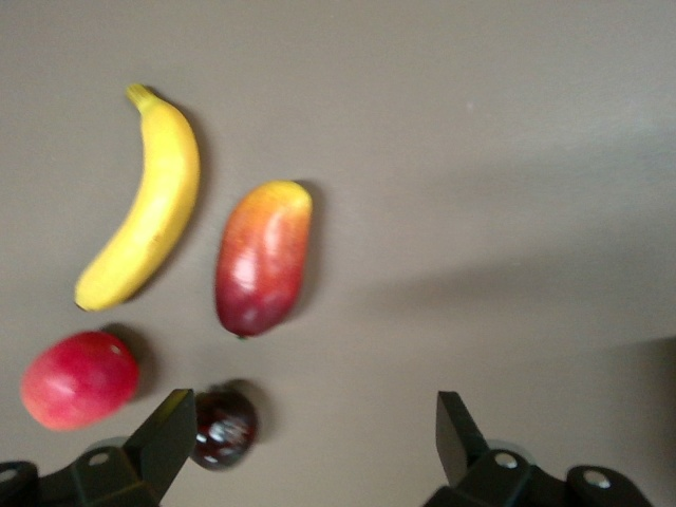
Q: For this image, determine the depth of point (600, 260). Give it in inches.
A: about 12.0 inches
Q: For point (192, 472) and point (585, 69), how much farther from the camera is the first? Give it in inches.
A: about 3.3 inches
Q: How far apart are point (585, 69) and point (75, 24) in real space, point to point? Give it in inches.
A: about 15.7 inches
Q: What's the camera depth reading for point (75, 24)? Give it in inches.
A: about 13.1 inches
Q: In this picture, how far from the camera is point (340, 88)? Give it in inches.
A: about 12.3 inches
